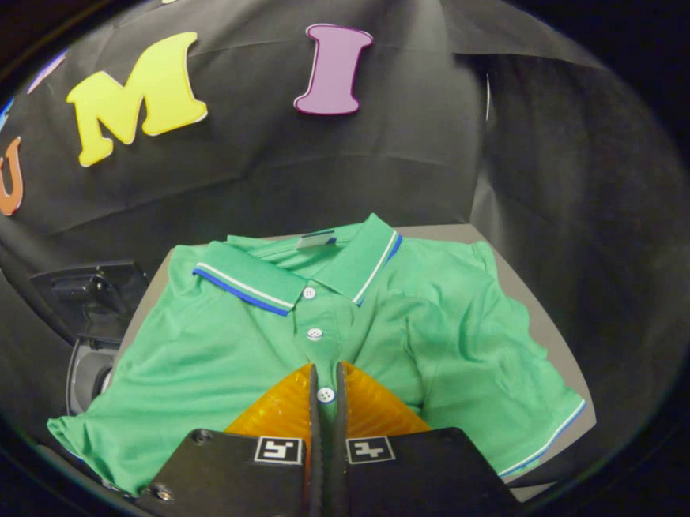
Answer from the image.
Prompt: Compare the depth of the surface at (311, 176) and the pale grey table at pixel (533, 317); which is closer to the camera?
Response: The pale grey table at pixel (533, 317) is closest.

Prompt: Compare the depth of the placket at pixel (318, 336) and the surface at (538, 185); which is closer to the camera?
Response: The placket at pixel (318, 336) is closest.

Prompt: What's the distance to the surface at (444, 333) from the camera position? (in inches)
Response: Close to 5.9 in.

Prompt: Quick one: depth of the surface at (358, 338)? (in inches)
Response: The depth is 6.0 in.

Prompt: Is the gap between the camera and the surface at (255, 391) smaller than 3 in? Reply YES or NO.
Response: NO

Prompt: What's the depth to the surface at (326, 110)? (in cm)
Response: The depth is 45.9 cm.

